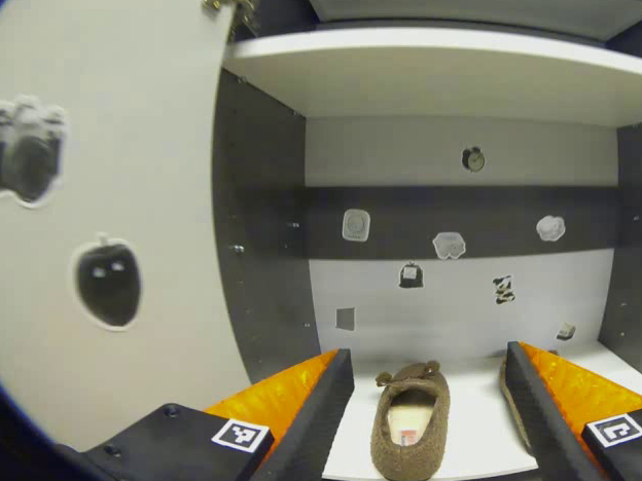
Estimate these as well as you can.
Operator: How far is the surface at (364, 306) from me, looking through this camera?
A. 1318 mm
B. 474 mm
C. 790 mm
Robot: B.
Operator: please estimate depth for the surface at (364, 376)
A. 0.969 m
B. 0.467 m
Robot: B.
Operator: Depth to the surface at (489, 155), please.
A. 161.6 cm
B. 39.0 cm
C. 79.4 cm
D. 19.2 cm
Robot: B.
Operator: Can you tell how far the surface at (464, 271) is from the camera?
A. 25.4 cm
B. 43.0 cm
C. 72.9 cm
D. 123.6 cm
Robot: B.
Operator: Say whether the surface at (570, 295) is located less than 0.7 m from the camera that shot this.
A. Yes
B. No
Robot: A.
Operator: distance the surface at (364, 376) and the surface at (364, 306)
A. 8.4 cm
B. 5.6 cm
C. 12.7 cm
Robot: C.
